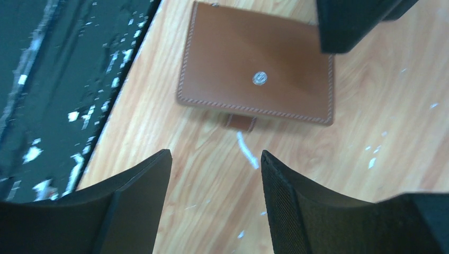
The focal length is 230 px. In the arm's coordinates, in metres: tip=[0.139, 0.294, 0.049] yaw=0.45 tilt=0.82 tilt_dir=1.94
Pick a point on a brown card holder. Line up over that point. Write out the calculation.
Brown card holder: at (258, 70)
Going straight down, the gripper lands at: (211, 147)
Gap right in the image: about 0.031 m
Gap up in the image: about 0.056 m
Image right, in the arm's axes = (cos(yaw), sin(yaw)) = (cos(0.45), sin(0.45)) = (0.900, 0.435)
Image up, in the arm's axes = (-sin(yaw), cos(yaw)) = (-0.435, 0.900)
Move = gap right * image right + gap up * image up = 0.031 * (0.900, 0.435) + 0.056 * (-0.435, 0.900) = (0.004, 0.064) m
Goal = tip + move = (0.139, 0.294) + (0.004, 0.064) = (0.143, 0.358) m
Distance to move = sqrt(0.004^2 + 0.064^2) = 0.064 m
Lined up before the move (within 0.02 m)? 0.064 >= 0.02, so no
